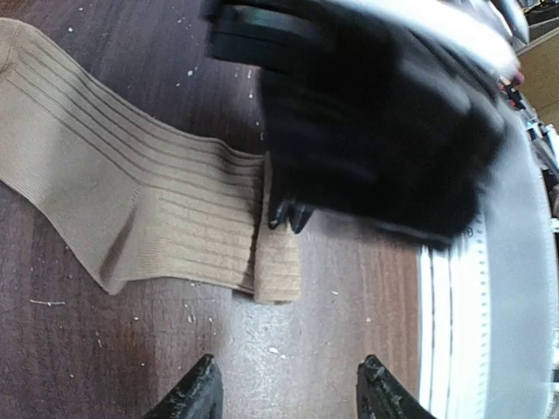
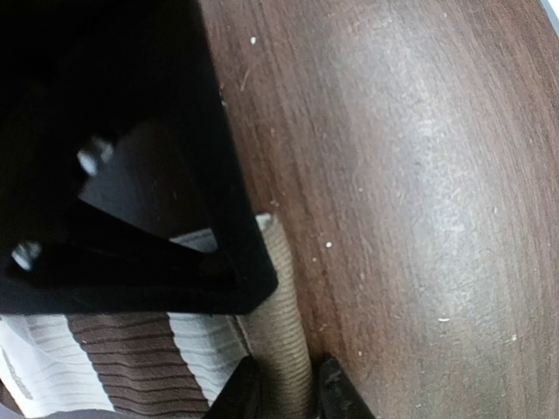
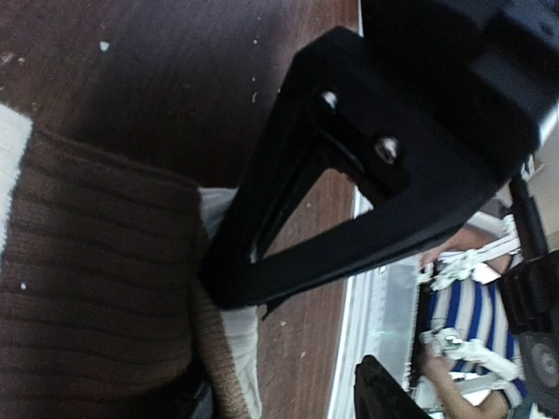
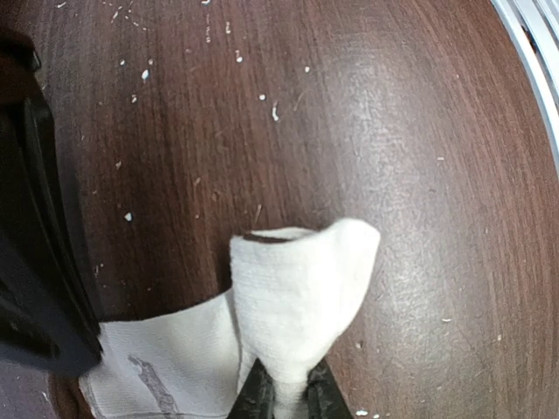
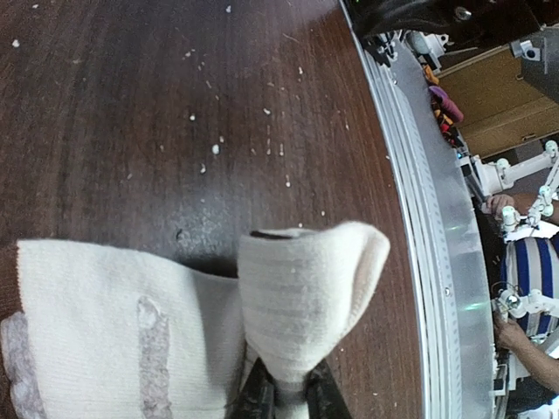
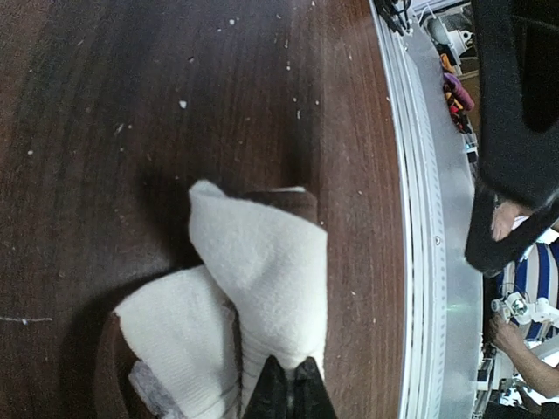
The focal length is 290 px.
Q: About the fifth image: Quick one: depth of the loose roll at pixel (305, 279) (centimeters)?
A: 7
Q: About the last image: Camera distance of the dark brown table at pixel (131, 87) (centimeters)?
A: 8
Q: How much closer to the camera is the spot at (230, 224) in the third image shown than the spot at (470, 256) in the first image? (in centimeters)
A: 17
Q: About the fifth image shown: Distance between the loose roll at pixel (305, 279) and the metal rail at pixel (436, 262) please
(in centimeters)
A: 26
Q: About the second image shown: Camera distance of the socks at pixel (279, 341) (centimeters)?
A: 9
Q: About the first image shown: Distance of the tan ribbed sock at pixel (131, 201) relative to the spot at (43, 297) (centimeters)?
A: 6
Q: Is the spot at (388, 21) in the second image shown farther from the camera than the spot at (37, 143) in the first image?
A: No
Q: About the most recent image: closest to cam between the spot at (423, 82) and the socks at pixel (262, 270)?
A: socks at pixel (262, 270)
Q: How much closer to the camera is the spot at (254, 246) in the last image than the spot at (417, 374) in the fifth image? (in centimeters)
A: 12
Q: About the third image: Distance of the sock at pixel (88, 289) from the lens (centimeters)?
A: 6
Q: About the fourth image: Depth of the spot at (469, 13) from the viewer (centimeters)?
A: 11
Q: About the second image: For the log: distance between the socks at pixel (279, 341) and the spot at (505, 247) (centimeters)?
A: 8
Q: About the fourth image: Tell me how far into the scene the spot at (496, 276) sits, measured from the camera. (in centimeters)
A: 10
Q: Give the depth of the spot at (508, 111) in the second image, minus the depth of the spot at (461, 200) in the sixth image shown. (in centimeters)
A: -39
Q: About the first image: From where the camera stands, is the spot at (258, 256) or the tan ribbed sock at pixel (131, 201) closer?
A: tan ribbed sock at pixel (131, 201)
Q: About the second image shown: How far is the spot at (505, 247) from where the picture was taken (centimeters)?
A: 8
